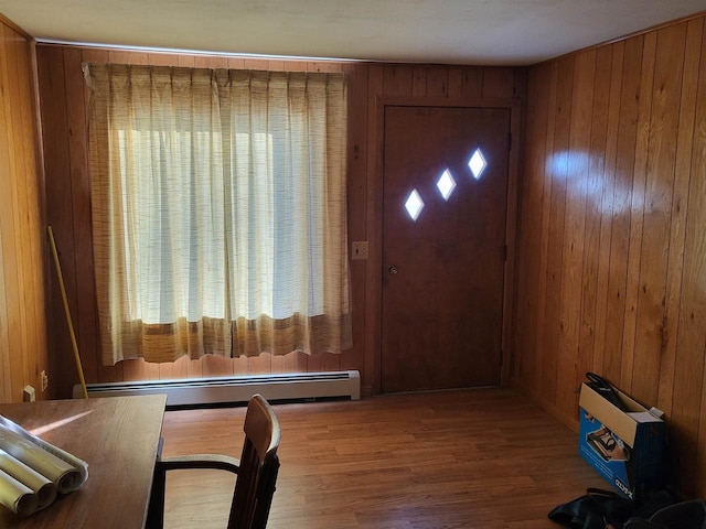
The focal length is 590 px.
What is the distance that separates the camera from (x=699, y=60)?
2.65 m

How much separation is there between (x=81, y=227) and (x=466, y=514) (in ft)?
9.17

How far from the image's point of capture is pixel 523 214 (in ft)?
14.0

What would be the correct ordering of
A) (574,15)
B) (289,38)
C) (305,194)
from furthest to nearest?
(305,194)
(289,38)
(574,15)

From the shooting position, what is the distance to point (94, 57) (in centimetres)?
362

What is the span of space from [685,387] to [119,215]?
3.25 metres

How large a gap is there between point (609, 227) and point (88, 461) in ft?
9.21

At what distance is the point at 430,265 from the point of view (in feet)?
13.8

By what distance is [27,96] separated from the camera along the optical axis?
132 inches

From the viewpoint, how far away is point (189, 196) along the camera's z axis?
3.74m

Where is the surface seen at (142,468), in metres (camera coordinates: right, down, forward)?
(-0.58, 0.57, 1.65)

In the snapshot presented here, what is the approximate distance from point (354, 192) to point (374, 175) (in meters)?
0.18

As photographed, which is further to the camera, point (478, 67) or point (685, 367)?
point (478, 67)

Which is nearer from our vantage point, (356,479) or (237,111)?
(356,479)

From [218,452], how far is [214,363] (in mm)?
794

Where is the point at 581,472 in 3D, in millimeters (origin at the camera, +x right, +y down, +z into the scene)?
(1229, 1117, 3193)

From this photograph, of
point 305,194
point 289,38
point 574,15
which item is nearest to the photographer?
point 574,15

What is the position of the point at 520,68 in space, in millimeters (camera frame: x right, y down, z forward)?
(1166, -1366, 4148)

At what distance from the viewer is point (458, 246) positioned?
167 inches

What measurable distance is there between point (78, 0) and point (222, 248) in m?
1.67

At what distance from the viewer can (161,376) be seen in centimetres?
395

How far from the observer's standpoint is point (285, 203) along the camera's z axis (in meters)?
3.87

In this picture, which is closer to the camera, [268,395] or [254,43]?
[254,43]
